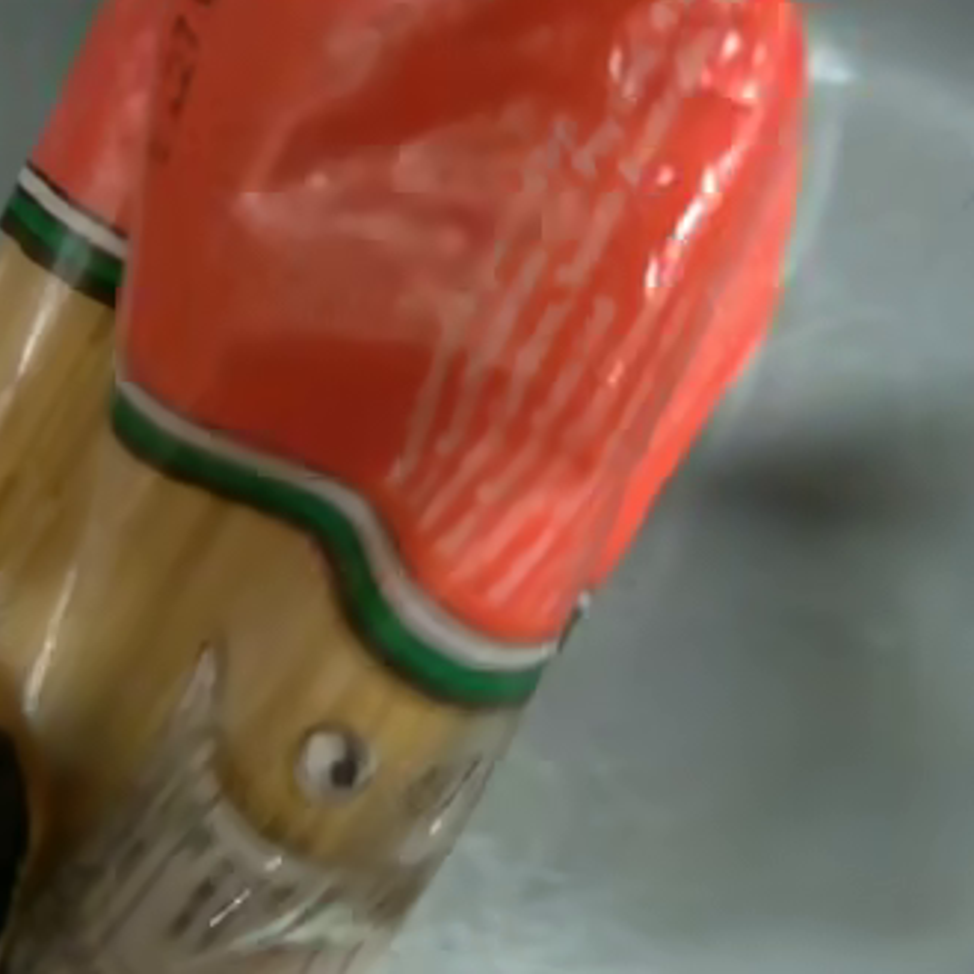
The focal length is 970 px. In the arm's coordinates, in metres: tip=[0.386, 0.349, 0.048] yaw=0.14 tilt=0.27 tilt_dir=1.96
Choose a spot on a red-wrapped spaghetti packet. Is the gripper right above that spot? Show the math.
Red-wrapped spaghetti packet: at (433, 294)
Spot straight below the gripper: (505, 665)
Gap right in the picture ≈ -0.004 m
Gap up in the picture ≈ 0.048 m
Picture right, in the arm's axes = (cos(yaw), sin(yaw)) = (cos(0.14), sin(0.14)) = (0.990, 0.140)
Picture up, in the arm's axes = (-sin(yaw), cos(yaw)) = (-0.140, 0.990)
Move = gap right * picture right + gap up * picture up = -0.004 * (0.990, 0.140) + 0.048 * (-0.140, 0.990) = (-0.011, 0.047) m
New position = tip + move = (0.386, 0.349) + (-0.011, 0.047) = (0.375, 0.396) m
Length of the move = sqrt((-0.011)^2 + 0.047^2) = 0.048 m
Lined up (within 0.02 m)? 0.048 >= 0.02, so no
